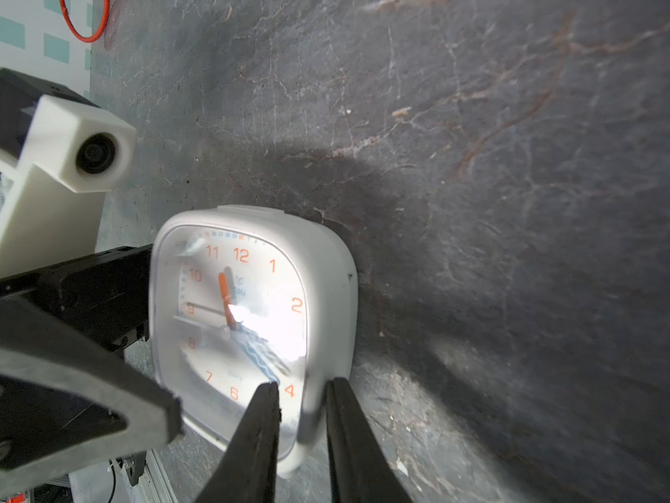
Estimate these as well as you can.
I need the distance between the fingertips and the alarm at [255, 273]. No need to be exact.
Roughly 5 cm

